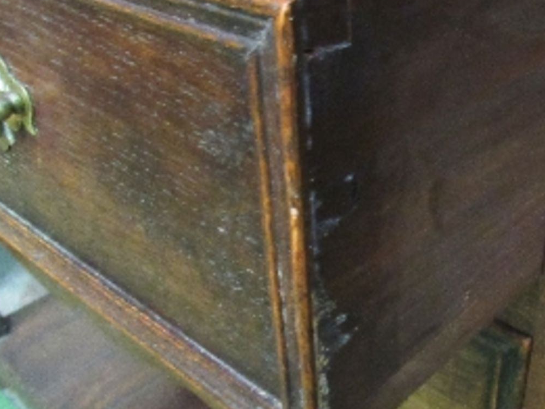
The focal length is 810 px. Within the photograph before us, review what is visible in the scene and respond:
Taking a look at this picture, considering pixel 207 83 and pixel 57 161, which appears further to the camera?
pixel 57 161

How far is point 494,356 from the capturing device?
0.55 m

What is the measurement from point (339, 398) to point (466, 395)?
0.85 ft

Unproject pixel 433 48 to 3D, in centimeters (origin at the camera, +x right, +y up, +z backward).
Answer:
(6, 6, -32)

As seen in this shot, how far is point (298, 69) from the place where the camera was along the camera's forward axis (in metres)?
0.27

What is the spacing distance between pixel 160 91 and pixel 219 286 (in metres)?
0.10

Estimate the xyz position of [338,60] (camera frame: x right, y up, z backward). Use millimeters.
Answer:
(23, 51, -282)

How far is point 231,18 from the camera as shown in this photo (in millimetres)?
287

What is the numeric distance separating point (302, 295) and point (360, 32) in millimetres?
107

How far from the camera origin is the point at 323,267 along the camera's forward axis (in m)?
0.32

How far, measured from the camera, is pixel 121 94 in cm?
37

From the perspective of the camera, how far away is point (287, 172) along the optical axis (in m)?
0.29

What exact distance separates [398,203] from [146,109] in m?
0.12

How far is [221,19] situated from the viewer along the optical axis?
0.29 m

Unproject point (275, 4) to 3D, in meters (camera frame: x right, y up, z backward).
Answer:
(0.00, 0.06, -0.26)

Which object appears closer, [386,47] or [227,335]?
[386,47]

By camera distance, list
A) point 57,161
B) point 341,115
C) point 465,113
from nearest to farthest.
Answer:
1. point 341,115
2. point 465,113
3. point 57,161

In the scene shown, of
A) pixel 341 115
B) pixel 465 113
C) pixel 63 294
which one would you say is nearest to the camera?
pixel 341 115

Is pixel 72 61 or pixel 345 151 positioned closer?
pixel 345 151

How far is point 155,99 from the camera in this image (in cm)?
35

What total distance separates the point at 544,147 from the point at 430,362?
5.1 inches

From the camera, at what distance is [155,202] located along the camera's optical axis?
0.39 metres

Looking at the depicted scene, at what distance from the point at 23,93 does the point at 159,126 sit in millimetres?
135
